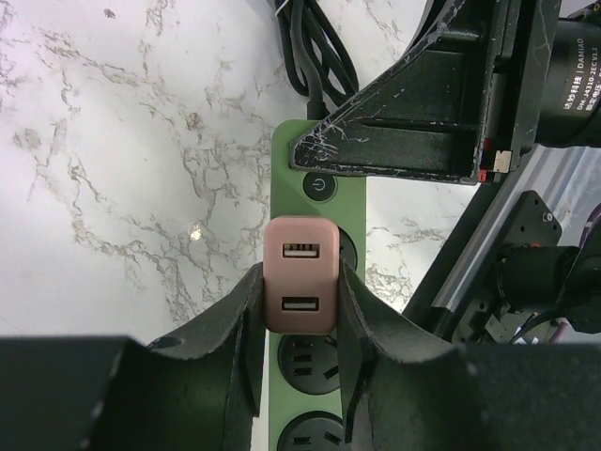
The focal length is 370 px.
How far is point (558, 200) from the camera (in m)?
0.424
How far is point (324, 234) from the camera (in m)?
0.123
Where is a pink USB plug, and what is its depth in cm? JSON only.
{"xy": [301, 253], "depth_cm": 12.4}
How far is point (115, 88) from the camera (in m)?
0.234
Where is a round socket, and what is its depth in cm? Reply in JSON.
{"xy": [307, 357], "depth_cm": 16.8}
